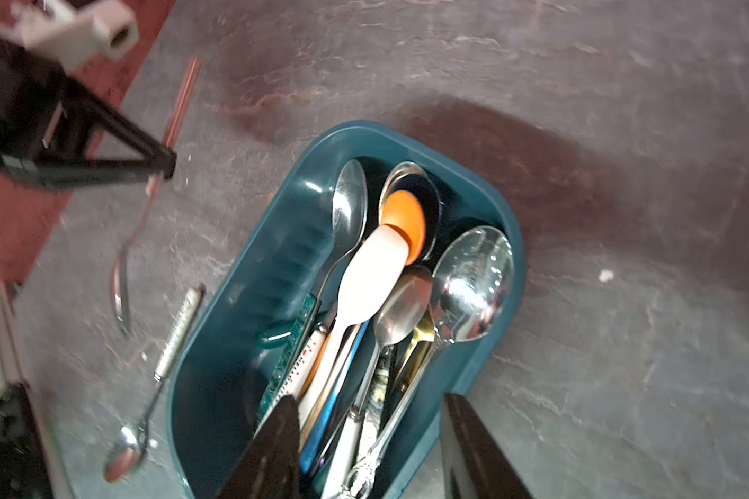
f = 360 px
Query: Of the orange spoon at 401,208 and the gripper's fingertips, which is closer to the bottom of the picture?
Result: the gripper's fingertips
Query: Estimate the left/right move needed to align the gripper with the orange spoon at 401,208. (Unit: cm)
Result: right 1.8 centimeters
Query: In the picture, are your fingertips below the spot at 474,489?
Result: no
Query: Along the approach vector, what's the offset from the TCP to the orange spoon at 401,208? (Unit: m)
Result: 0.136 meters
